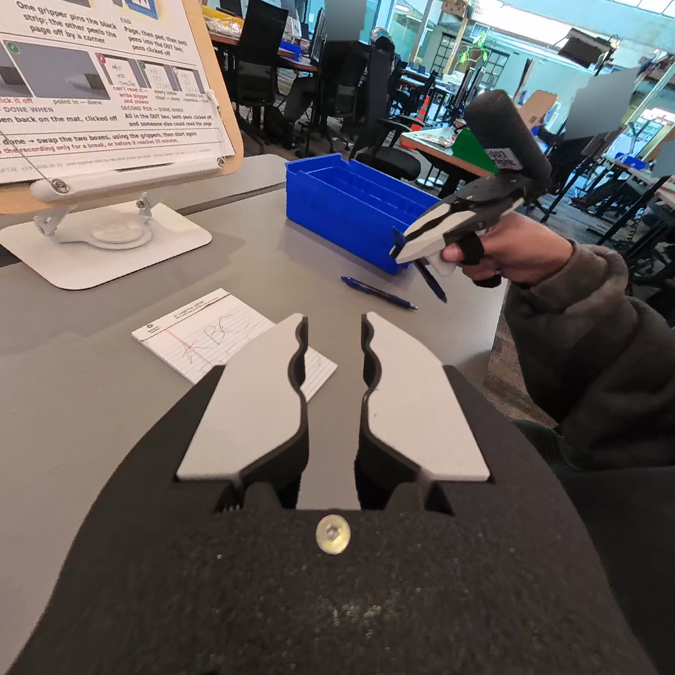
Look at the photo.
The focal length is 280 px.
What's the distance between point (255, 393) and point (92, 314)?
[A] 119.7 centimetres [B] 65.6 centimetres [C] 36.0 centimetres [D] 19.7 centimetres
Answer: [C] 36.0 centimetres
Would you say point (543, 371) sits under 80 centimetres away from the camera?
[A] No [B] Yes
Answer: [B] Yes
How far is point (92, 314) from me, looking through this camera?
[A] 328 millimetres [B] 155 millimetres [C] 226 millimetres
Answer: [A] 328 millimetres
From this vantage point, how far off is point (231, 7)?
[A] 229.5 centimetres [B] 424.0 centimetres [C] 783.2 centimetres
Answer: [B] 424.0 centimetres
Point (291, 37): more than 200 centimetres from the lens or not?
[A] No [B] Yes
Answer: [B] Yes
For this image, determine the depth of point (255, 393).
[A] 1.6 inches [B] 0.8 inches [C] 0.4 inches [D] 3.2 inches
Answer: [D] 3.2 inches
